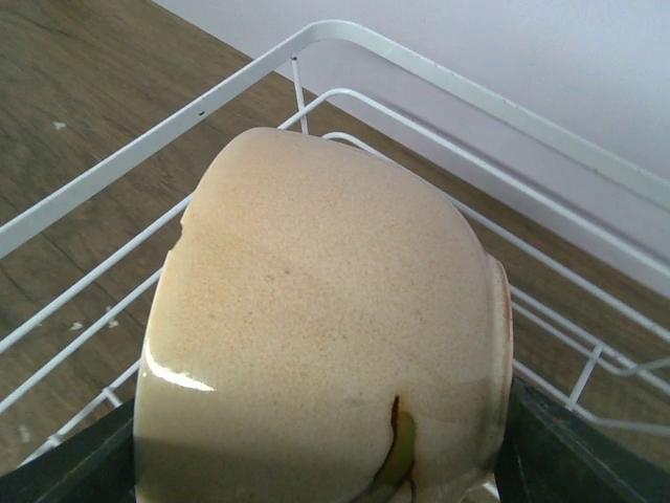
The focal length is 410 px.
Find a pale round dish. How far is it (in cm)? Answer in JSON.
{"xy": [327, 353], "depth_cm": 6.8}
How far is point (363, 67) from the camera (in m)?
0.300
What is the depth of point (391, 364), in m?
0.070
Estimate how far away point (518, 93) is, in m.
0.236
